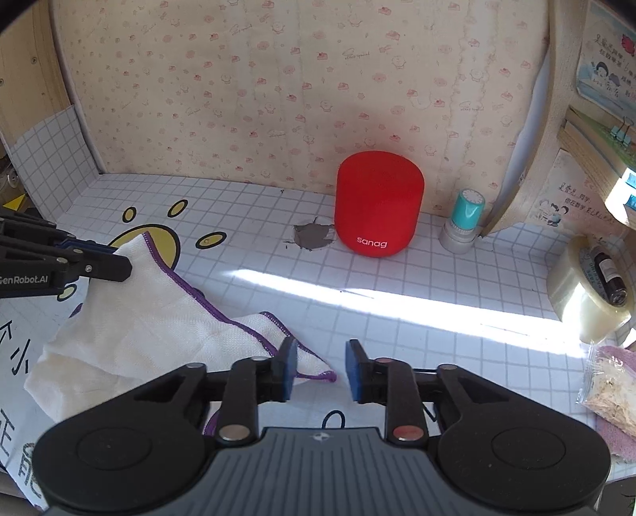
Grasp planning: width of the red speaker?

7.3 cm.

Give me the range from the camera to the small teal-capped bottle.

23.7 cm.

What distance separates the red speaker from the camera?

22.2 cm.

